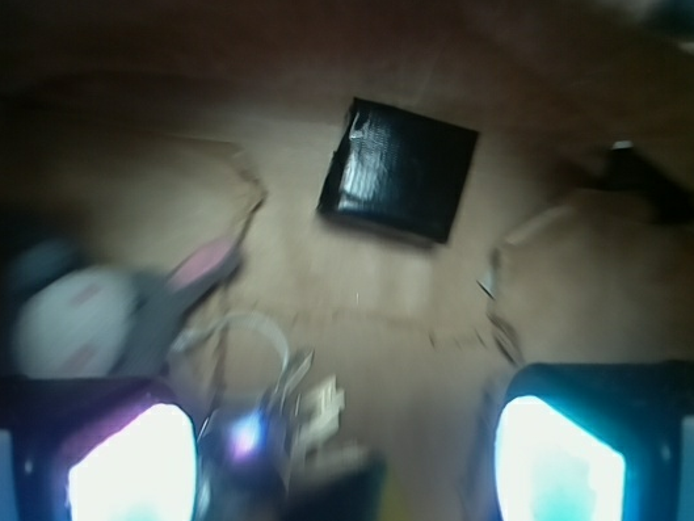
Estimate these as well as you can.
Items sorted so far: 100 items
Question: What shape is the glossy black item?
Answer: It looks roughly square from above.

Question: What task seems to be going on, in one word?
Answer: Grasping

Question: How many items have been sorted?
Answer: 100 items

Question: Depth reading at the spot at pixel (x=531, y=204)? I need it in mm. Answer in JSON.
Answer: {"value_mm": 176}

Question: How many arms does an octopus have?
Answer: An octopus has eight arms.

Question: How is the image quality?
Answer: Dim and blurry, with glare

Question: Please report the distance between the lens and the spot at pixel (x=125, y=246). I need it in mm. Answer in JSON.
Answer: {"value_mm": 148}

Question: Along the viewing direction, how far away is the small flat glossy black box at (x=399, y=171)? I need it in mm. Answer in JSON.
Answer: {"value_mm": 147}

